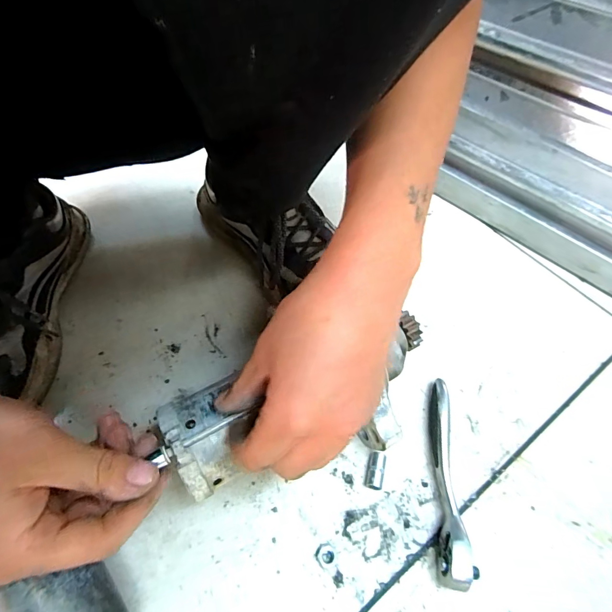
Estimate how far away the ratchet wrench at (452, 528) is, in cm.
29.1
